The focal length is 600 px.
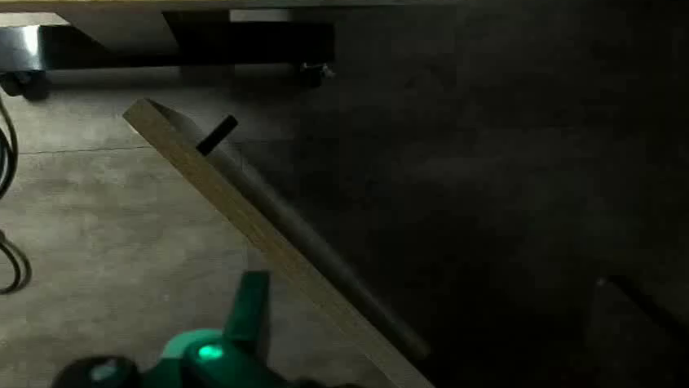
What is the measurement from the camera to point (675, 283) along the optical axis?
144.6cm

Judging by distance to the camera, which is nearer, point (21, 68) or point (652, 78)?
point (21, 68)

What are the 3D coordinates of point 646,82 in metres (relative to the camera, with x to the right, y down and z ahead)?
(0.655, -0.241, 1.355)

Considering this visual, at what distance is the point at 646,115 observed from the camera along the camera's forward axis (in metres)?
1.367

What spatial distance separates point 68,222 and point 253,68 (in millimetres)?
472

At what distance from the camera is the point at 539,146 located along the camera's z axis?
1328 millimetres

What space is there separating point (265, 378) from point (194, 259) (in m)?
1.148

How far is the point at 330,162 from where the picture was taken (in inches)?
48.89

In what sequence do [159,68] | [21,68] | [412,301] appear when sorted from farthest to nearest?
[412,301]
[159,68]
[21,68]

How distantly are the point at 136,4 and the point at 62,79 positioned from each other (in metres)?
0.749

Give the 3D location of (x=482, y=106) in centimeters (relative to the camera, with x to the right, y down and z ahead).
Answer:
(28.9, -18.2, 129.0)

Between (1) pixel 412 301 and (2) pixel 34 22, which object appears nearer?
(2) pixel 34 22

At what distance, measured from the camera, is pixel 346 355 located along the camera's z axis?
4.166 feet

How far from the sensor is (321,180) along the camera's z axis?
48.91 inches

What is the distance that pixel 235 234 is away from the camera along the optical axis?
3.992 ft

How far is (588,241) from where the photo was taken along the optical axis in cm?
138.3

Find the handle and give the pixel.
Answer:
(217, 136)

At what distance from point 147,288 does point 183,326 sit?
0.356 ft
